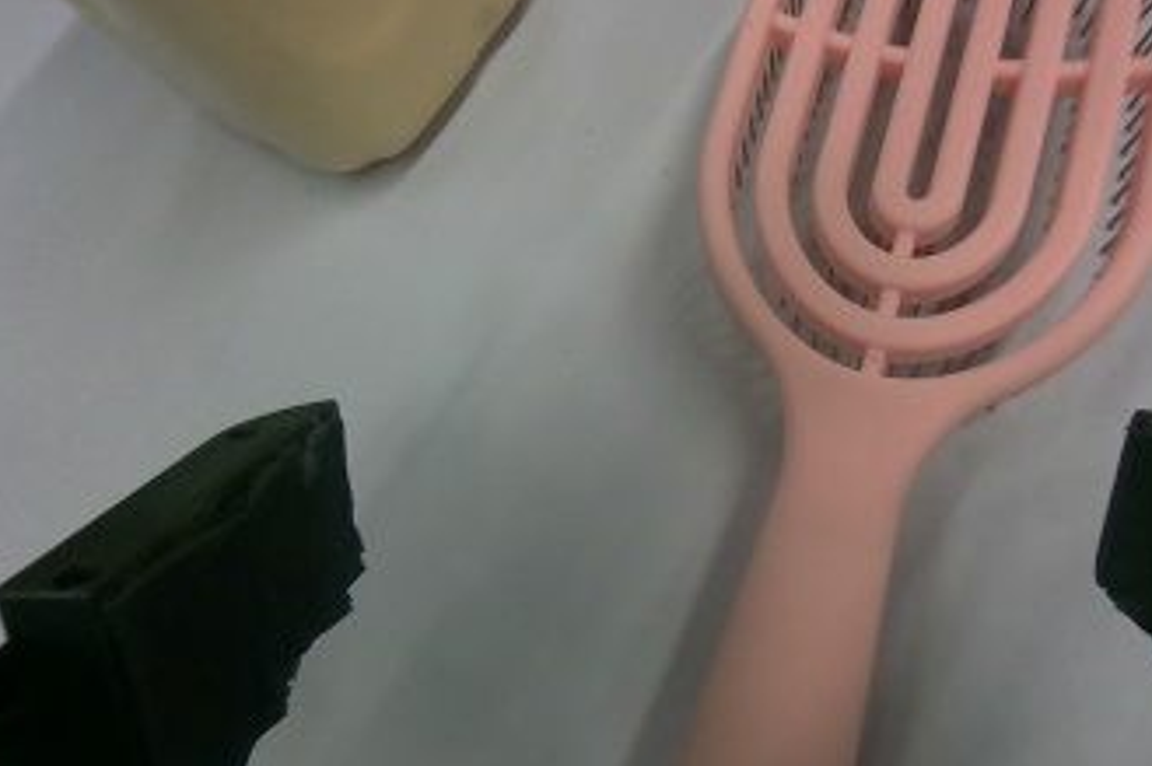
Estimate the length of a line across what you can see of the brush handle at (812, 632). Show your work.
True span ≈ 2.1 cm
Opposite edges: (733, 614), (873, 646)
Span in pixels = √((873 - 733)² + (646 - 614)²) = 144 px
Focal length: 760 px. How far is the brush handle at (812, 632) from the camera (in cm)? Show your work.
Depth = focal length · true span / span in pixels = 760 · 2.1 / 144 = 11.1 cm
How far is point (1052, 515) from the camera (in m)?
0.134
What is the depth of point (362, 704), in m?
0.150
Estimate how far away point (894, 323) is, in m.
0.121
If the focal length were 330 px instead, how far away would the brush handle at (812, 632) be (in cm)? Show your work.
Depth = focal length · true span / span in pixels = 330 · 2.1 / 144 = 4.8 cm
